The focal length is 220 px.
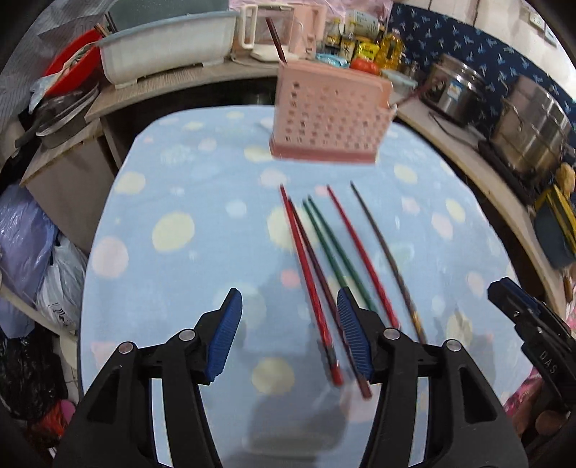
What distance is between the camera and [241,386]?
14.7 cm

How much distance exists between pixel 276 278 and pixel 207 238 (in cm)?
8.6

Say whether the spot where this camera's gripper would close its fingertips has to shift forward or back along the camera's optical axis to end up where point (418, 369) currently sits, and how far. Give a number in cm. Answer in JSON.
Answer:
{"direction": "back", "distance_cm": 7.0}

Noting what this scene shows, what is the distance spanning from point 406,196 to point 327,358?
0.892 feet

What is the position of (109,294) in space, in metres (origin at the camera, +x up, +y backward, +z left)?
(-0.061, -0.162, 0.179)

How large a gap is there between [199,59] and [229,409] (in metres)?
0.731

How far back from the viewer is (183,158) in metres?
0.301

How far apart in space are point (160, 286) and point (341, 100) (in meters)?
0.308

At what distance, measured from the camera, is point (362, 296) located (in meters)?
0.209

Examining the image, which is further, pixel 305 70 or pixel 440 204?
pixel 440 204

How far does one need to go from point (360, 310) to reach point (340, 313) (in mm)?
22

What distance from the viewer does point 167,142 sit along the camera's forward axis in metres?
0.324

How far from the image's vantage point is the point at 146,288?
18.0cm

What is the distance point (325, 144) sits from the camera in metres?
0.314

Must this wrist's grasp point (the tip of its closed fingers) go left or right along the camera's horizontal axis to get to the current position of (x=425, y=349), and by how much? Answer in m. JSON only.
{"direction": "right", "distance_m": 0.055}

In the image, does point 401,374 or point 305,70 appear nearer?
point 401,374

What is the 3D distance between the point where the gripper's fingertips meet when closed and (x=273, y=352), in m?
0.077

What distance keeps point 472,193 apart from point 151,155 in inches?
27.85

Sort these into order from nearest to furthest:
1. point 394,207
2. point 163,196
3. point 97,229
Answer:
point 97,229, point 163,196, point 394,207

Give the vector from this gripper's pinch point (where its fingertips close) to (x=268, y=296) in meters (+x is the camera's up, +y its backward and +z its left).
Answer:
(-0.023, -0.068, 0.019)

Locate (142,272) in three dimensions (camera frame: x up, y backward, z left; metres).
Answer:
(-0.039, -0.189, 0.149)

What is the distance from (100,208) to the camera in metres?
0.533

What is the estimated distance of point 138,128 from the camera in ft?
1.624

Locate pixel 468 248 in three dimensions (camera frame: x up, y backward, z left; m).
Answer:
(-0.024, -0.272, -0.292)

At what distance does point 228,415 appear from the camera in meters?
0.129

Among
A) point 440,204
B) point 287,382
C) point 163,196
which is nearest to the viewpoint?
point 287,382

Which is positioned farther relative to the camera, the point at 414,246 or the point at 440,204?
the point at 440,204
